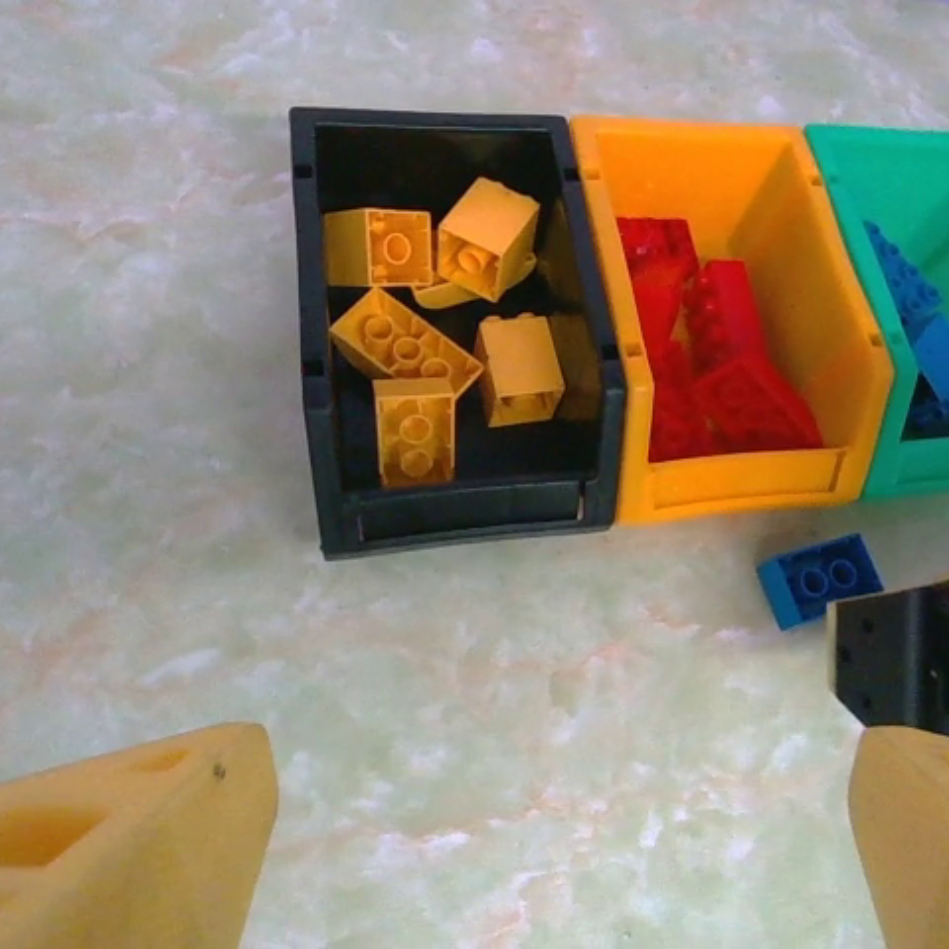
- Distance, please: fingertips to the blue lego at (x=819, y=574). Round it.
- 0.29 metres
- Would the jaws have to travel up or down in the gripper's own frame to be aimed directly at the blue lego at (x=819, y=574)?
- down
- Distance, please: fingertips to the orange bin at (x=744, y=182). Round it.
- 0.36 metres
